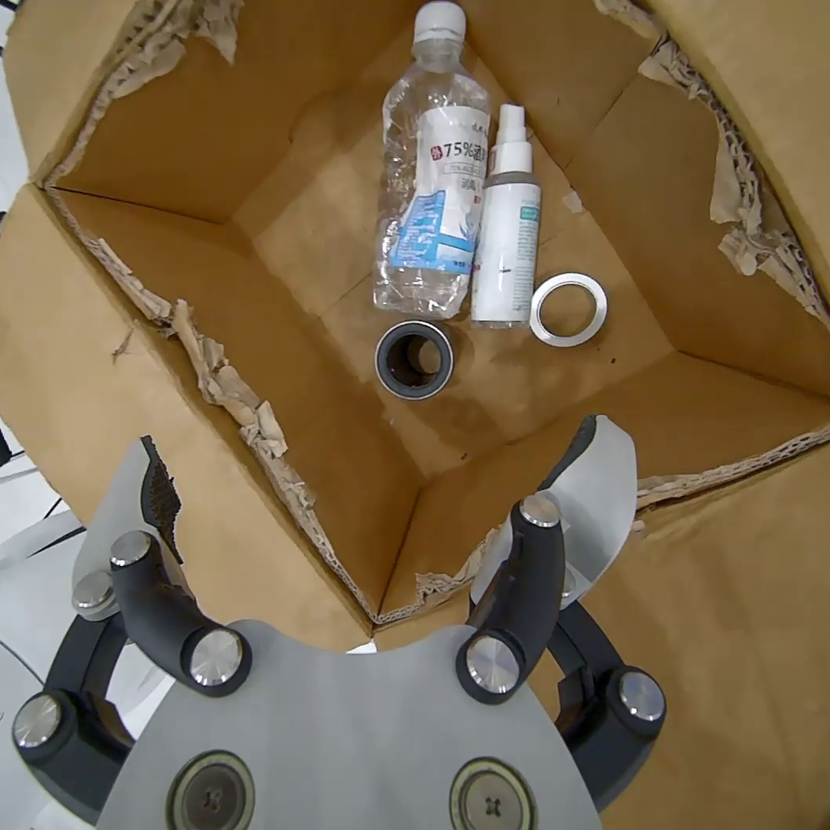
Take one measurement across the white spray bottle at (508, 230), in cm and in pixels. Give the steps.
Physical span ≈ 13.9 cm
Edge pixels: (498, 327), (522, 106)
Span in pixels = √((522 - 498)² + (327 - 106)²) = 222 px
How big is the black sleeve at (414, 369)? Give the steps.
Physical span ≈ 5.1 cm
Edge pixels: (414, 321), (414, 401)
Span in pixels = 401 - 321 = 80 px
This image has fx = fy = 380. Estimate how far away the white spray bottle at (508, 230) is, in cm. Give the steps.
Depth = focal length × physical span / span in pixels = 380 × 13.9 / 222 = 23.8 cm
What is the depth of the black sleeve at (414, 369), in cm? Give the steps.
Depth = focal length × physical span / span in pixels = 380 × 5.1 / 80 = 24.2 cm
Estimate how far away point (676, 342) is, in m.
0.243
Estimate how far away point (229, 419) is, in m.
0.204
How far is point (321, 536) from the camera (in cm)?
20.1
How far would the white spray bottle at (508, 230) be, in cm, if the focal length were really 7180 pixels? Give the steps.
Depth = focal length × physical span / span in pixels = 7180 × 13.9 / 222 = 449.6 cm
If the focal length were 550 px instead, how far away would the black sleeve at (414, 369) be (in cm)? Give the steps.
Depth = focal length × physical span / span in pixels = 550 × 5.1 / 80 = 35.1 cm
